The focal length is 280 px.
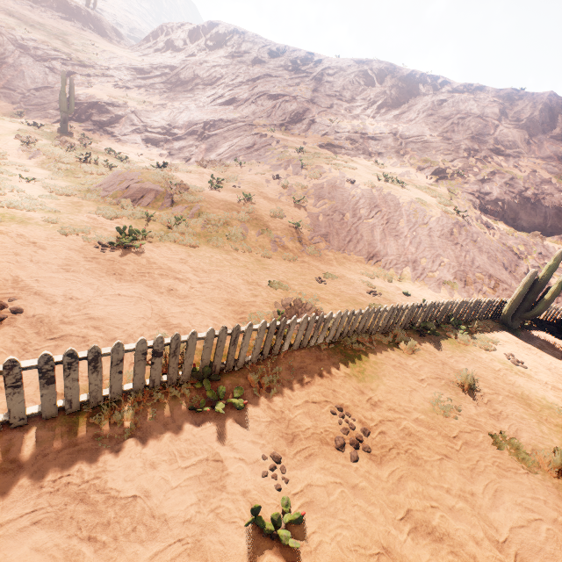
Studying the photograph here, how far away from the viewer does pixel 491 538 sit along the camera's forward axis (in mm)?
3656

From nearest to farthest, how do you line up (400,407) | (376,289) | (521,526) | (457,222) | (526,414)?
(521,526), (400,407), (526,414), (376,289), (457,222)

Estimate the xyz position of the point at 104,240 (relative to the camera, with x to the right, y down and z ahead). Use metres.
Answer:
(-5.14, -1.19, 8.21)

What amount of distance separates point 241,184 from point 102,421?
14735 millimetres

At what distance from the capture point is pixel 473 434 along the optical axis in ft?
16.6

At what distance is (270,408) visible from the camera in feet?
15.2

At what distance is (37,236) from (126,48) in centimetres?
6778

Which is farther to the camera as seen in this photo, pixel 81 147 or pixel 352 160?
pixel 352 160

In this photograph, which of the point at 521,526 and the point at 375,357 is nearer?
the point at 521,526

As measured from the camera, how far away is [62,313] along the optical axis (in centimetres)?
501

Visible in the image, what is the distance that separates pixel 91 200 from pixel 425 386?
1421cm

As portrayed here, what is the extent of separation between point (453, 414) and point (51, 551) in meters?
6.09

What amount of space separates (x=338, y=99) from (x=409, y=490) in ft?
138

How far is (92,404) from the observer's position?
3814 millimetres

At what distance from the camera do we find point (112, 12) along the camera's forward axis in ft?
233

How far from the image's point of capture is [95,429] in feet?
11.7

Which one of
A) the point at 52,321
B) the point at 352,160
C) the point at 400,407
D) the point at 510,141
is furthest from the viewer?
the point at 510,141

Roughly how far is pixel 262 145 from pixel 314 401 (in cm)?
2484

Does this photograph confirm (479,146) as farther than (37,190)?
Yes

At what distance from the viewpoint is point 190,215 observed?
39.6 feet

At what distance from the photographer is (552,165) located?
2791 cm

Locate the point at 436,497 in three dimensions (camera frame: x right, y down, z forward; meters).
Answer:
(2.23, 3.09, 4.01)

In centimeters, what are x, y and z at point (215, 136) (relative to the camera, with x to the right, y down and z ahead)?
(-683, -1508, 2934)
